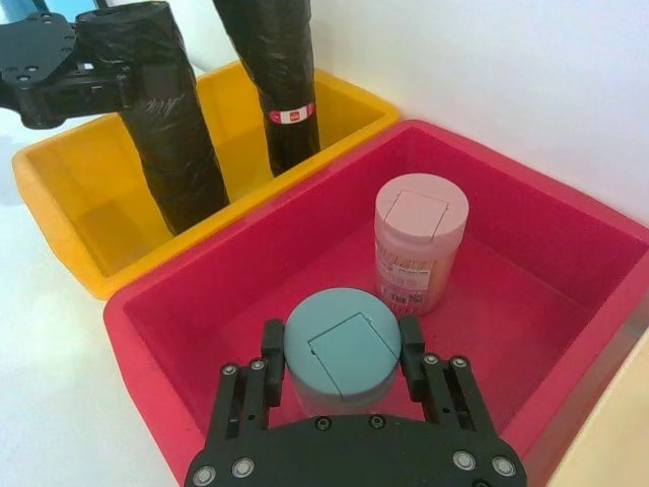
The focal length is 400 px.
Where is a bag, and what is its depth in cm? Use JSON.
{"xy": [157, 122], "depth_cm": 23.3}
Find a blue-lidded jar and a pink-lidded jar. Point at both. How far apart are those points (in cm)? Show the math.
Blue-lidded jar: at (340, 340), depth ≈ 15.6 cm
Pink-lidded jar: at (418, 238), depth ≈ 20.1 cm
Offset across the image ≈ 5.7 cm
Depth offset = 20.1 - 15.6 = 4.5 cm
Straight-line distance = √(offset across the image² + depth offset²) = √(5.7² + 4.5²) = 7.3 cm
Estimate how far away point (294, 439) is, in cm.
9.8
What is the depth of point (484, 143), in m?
0.269
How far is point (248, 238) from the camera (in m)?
0.234
